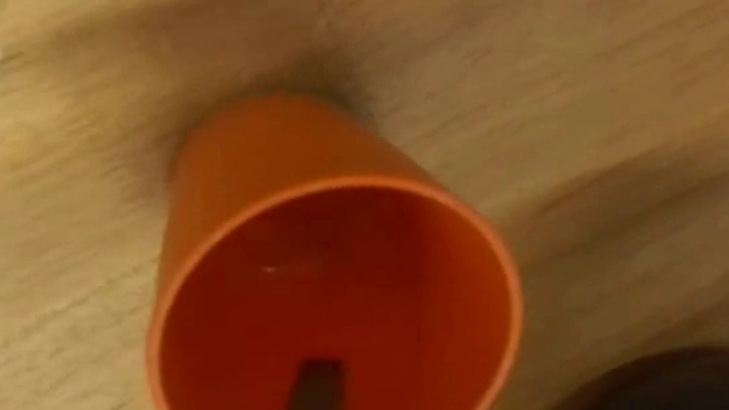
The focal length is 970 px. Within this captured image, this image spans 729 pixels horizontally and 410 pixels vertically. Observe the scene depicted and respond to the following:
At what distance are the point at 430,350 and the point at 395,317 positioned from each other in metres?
0.020

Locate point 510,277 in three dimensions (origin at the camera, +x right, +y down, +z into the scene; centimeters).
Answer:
(2.9, 1.5, 19.3)

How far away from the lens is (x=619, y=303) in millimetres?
318

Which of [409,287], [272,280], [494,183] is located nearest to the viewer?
[409,287]

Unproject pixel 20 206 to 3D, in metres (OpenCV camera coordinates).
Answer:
(-0.088, 0.001, 0.258)

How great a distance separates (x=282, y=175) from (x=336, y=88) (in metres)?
0.084

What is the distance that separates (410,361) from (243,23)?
0.313ft

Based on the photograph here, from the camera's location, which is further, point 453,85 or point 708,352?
point 708,352

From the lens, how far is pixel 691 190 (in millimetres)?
304

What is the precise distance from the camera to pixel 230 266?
265mm

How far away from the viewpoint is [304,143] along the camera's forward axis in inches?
8.07

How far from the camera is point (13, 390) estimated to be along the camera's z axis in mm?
281

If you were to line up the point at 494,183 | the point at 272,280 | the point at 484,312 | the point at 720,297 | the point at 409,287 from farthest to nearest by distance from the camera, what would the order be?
the point at 720,297 → the point at 494,183 → the point at 272,280 → the point at 409,287 → the point at 484,312

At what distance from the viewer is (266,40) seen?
0.254 meters

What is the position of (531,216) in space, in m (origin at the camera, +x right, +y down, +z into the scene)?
(0.051, 0.004, 0.296)

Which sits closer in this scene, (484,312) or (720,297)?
(484,312)

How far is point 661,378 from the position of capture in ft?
1.032

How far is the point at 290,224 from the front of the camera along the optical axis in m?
0.271

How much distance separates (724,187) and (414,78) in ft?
0.369

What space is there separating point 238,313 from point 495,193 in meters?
0.088

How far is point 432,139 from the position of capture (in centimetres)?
27.7

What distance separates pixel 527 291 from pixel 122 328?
124 mm

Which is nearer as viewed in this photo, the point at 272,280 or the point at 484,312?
the point at 484,312
